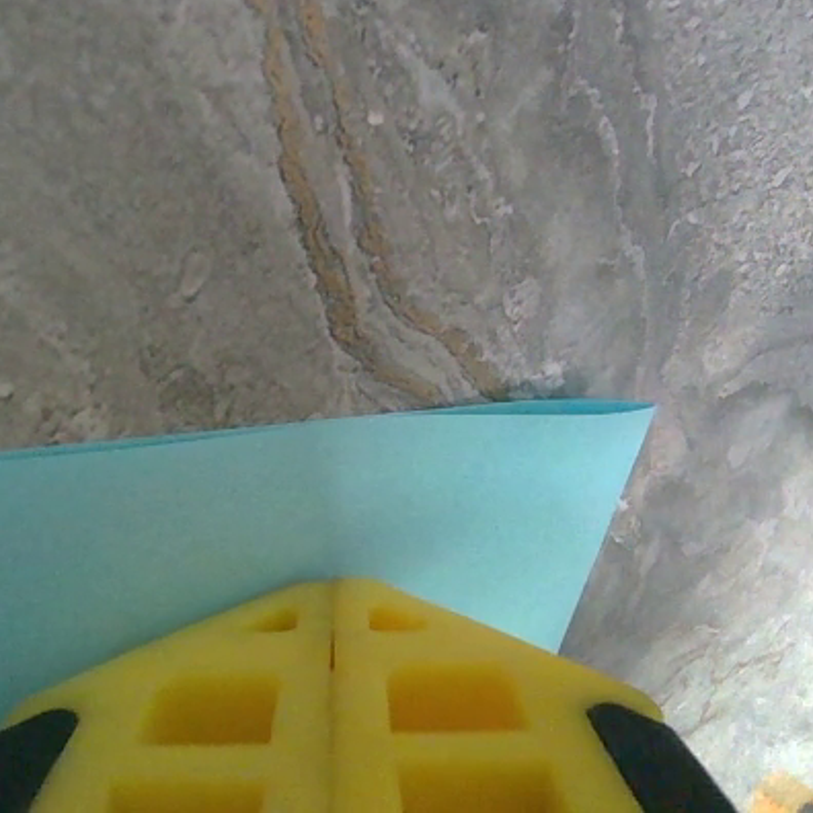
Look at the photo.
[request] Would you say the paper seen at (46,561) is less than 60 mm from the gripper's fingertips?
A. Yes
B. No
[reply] A.
